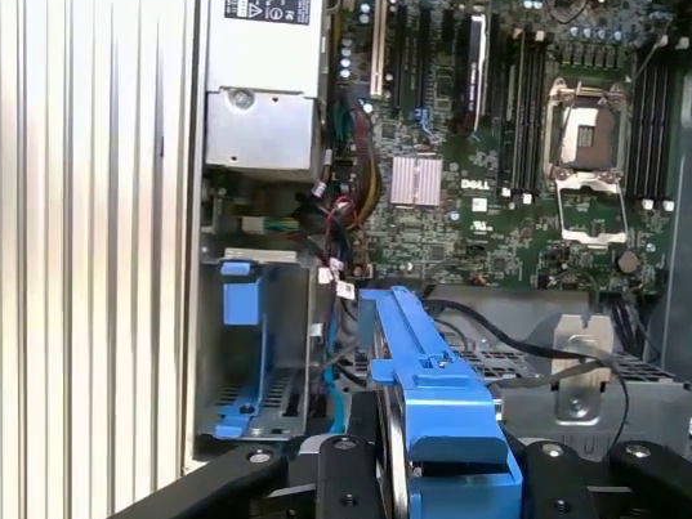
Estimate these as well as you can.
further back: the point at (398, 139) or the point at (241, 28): The point at (398, 139)
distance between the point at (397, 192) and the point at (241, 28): 20.4 centimetres
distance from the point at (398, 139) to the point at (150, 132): 23.3 centimetres
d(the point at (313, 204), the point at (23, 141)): 28.1 centimetres
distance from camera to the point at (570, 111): 46.0 centimetres
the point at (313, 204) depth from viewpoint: 46.2 centimetres
